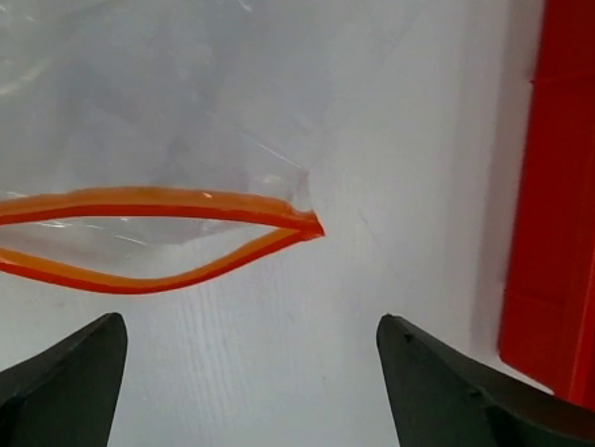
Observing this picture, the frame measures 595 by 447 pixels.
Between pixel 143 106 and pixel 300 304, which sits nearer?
pixel 143 106

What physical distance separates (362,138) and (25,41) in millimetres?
191

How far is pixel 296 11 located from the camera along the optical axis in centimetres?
29.7

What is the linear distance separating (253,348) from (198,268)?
62 mm

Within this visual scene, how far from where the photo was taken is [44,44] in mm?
246

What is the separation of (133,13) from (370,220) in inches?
7.12

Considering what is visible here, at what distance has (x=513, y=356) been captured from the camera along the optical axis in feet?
1.231

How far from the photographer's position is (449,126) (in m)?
0.351

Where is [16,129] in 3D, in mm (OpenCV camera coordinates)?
(-136, -46, 244)

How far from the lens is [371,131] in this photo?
0.327 m

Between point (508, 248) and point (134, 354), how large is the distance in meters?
0.273

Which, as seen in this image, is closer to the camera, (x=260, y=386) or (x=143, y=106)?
(x=143, y=106)

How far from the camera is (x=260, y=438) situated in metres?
0.321

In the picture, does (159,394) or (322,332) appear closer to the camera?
(159,394)

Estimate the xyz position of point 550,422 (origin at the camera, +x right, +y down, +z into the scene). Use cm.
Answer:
(3.7, 2.9, 7.6)

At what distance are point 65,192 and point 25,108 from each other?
0.044m

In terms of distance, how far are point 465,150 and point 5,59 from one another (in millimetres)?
279

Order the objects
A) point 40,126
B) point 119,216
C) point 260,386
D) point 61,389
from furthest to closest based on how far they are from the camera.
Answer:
point 260,386, point 119,216, point 40,126, point 61,389

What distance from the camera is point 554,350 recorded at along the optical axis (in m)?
0.337

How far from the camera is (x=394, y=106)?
33.1 cm

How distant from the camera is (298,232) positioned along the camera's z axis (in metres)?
0.314

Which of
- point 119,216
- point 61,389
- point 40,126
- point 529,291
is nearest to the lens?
point 61,389

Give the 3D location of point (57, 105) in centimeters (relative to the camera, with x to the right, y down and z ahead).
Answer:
(-11.8, -5.8, 25.1)
